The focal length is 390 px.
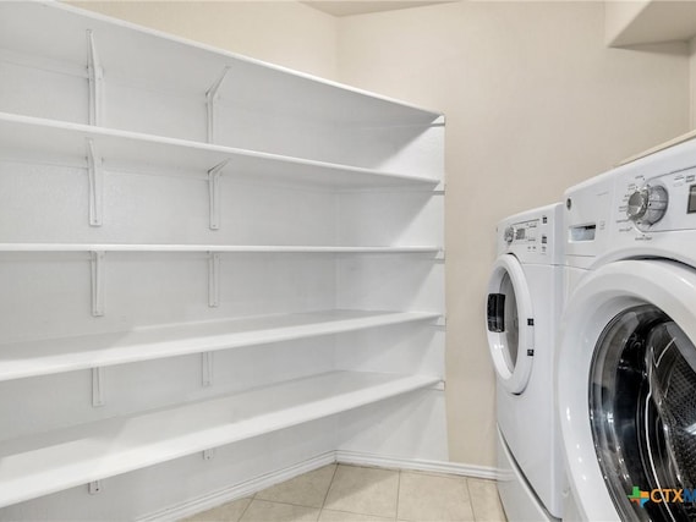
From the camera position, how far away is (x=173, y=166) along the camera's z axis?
159cm

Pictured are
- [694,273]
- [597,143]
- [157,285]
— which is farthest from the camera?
[597,143]

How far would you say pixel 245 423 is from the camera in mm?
1501

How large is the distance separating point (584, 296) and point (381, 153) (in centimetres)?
148

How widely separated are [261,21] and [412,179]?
104cm

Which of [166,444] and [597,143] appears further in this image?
[597,143]

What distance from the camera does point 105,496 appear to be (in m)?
1.46

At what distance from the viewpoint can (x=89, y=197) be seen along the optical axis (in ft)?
4.63

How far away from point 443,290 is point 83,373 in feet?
5.25

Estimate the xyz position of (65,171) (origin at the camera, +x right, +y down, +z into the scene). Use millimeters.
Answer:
(-1005, -317, 1367)

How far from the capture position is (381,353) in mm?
2105

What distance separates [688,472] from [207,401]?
157cm

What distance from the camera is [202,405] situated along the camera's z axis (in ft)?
5.37

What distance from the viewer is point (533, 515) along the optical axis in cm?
120

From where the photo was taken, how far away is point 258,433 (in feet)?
4.76

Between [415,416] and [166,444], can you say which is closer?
[166,444]

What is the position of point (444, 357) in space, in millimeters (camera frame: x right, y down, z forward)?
(500, 501, 2027)

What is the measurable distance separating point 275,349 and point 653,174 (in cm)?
164

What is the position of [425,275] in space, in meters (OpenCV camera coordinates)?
(0.40, 0.08, 2.05)

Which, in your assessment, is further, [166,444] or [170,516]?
[170,516]

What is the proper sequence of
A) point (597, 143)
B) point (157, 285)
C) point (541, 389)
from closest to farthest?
point (541, 389)
point (157, 285)
point (597, 143)

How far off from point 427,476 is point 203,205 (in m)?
1.71

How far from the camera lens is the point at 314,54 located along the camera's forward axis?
202cm
